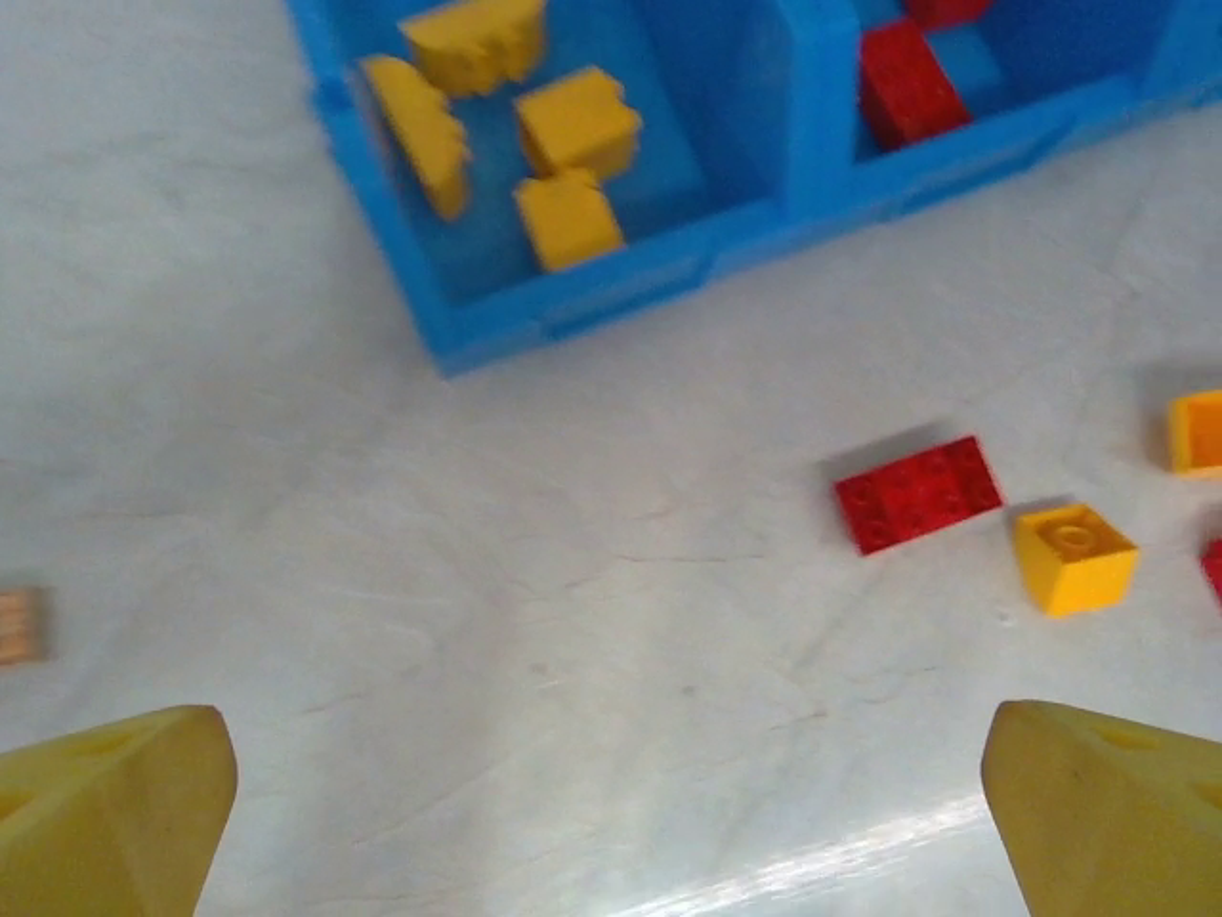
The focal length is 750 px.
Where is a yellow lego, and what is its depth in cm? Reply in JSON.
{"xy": [575, 123], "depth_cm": 30.4}
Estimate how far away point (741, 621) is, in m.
0.307
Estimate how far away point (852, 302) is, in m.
0.332
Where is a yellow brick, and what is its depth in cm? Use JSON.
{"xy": [1075, 562], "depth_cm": 28.8}
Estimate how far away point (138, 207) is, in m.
0.329
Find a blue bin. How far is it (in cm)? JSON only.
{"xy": [760, 163], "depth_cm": 27.9}
